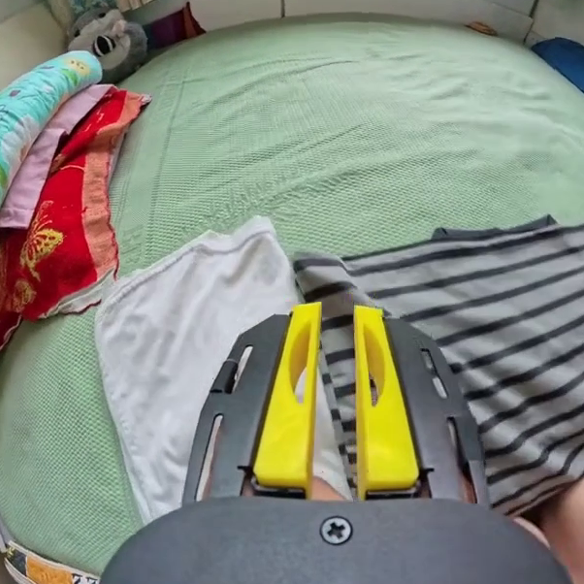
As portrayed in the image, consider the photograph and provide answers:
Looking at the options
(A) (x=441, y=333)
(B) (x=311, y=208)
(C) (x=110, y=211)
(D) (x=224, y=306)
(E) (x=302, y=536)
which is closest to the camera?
(E) (x=302, y=536)

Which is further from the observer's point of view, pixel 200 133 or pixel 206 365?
pixel 200 133

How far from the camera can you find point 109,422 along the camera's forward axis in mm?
347

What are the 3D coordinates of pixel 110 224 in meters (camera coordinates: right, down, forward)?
(-0.374, -0.143, 0.492)

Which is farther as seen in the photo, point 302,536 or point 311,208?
point 311,208

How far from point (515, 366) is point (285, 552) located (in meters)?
0.394

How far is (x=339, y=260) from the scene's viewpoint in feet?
1.221

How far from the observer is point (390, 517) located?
42 mm

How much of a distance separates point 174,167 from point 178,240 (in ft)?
0.706

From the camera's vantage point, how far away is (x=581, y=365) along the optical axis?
251 millimetres

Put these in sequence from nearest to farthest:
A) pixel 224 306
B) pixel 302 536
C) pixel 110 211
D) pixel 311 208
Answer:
pixel 302 536 < pixel 224 306 < pixel 311 208 < pixel 110 211

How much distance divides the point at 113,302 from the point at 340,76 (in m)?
0.773

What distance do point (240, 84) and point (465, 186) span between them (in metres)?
0.673

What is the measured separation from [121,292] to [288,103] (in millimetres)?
550

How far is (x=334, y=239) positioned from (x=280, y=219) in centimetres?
9.2

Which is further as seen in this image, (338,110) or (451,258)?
(338,110)

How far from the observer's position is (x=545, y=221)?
34.9 centimetres

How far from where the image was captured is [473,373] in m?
0.289

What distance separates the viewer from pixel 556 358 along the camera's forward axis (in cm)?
27.0

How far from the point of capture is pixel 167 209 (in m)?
0.496

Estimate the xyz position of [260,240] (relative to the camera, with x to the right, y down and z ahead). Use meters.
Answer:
(-0.044, -0.072, 0.379)

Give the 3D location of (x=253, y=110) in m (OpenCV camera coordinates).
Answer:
(-0.108, -0.443, 0.594)

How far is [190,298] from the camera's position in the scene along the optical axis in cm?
37.8
